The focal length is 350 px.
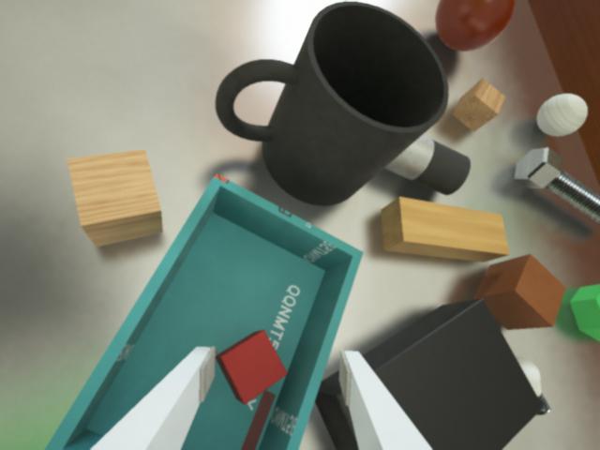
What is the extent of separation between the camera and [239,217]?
19.9 centimetres

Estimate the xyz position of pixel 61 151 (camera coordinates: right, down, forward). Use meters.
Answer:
(-0.134, -0.041, 0.194)

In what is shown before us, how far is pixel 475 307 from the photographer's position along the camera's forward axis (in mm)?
207

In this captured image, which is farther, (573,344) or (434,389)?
(573,344)

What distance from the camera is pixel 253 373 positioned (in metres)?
0.164

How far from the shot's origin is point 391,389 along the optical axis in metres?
0.173

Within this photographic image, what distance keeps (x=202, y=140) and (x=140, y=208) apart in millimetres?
78

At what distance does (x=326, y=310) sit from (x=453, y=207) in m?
0.129

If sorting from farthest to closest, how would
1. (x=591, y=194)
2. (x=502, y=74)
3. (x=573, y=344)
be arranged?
(x=502, y=74)
(x=591, y=194)
(x=573, y=344)

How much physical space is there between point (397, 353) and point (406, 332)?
37 millimetres

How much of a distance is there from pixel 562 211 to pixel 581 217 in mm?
25

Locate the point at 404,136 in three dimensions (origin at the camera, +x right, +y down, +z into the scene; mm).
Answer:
(50, -42, 164)

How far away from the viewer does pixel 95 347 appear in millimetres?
169

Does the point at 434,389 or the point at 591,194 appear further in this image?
the point at 591,194

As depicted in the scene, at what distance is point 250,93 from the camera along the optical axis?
250 mm

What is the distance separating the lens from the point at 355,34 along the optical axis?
198 mm

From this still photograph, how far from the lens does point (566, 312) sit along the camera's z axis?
0.283m
